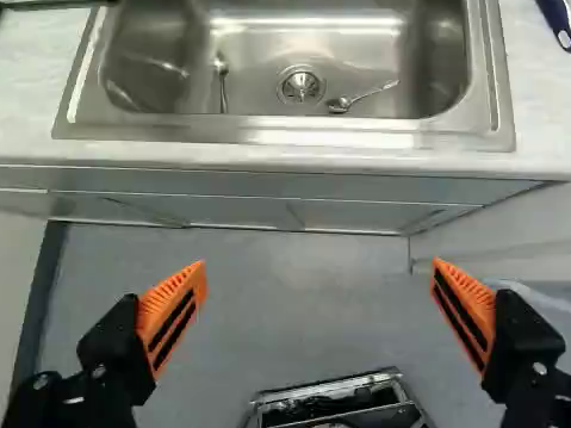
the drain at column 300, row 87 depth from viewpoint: 65.2cm
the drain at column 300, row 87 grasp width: 10.4cm
